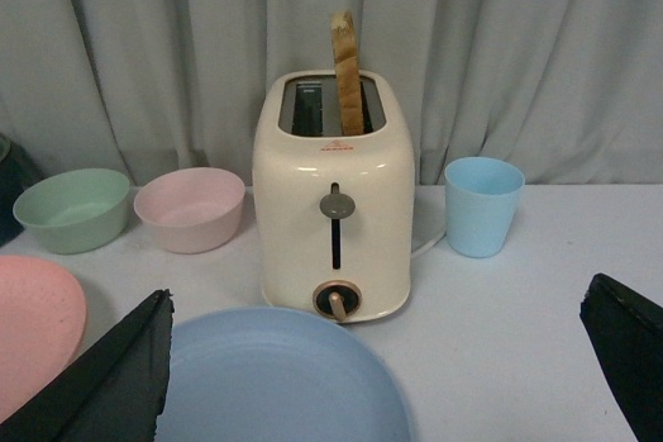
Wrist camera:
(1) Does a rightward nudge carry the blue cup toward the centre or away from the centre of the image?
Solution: away from the centre
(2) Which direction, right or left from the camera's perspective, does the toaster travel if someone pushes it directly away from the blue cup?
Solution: left
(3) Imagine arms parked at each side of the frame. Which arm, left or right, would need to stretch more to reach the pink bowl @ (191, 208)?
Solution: right
